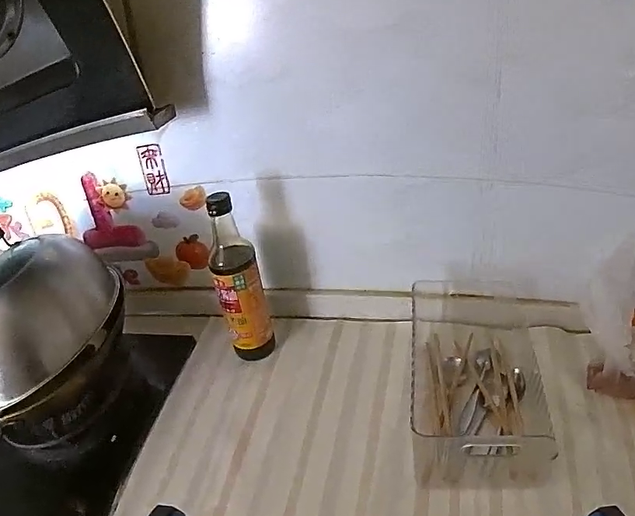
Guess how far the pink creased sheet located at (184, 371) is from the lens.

Not in this picture

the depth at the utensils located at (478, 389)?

557 millimeters

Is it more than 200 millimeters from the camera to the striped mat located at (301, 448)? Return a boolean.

True

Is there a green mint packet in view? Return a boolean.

False

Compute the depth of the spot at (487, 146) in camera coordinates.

538 millimeters

